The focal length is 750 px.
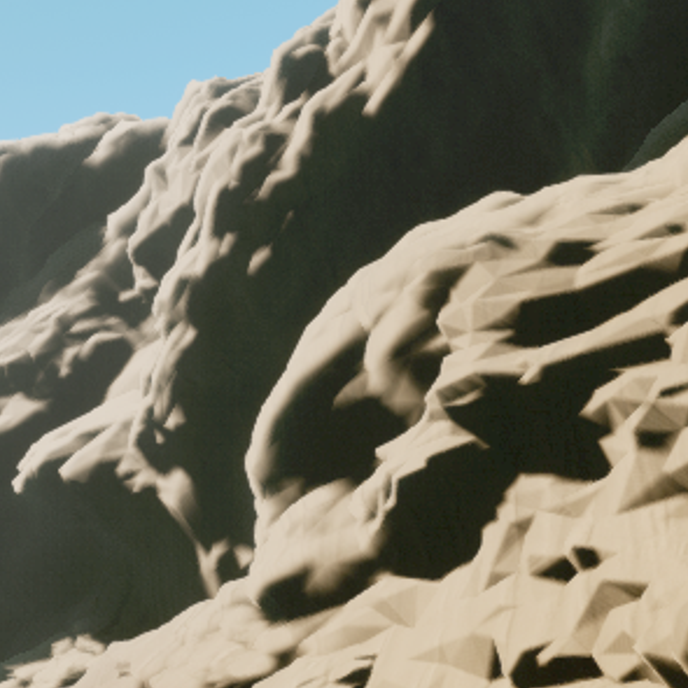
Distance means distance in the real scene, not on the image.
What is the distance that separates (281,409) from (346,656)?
31.0 feet

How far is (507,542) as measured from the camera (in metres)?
16.1

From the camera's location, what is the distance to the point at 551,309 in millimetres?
17992

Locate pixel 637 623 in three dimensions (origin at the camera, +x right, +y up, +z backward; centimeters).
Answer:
(494, -469, -1156)

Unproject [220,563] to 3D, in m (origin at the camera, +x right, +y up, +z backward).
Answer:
(-6.42, -11.75, -39.18)

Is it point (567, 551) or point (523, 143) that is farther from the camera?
point (523, 143)

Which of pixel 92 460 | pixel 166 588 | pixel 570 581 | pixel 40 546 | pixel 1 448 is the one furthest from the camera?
pixel 1 448

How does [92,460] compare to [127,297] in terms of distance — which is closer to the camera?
[92,460]

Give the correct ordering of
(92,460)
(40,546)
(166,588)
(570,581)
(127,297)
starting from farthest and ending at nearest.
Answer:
(127,297) > (40,546) > (92,460) > (166,588) > (570,581)

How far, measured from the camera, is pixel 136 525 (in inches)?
1838

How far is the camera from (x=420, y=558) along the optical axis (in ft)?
63.8

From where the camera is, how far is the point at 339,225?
134 feet

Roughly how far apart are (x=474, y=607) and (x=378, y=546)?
4945mm

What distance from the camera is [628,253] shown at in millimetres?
17349

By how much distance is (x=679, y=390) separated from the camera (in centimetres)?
1339

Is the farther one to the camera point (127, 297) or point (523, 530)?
point (127, 297)

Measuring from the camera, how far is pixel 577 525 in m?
14.4

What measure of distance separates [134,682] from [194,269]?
26.4m

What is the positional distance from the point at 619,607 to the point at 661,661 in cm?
201

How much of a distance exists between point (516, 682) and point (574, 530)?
3302mm

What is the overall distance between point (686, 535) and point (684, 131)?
86.1 ft

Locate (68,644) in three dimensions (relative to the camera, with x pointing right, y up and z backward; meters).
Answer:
(-16.54, -18.43, -45.16)

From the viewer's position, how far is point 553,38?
4341cm
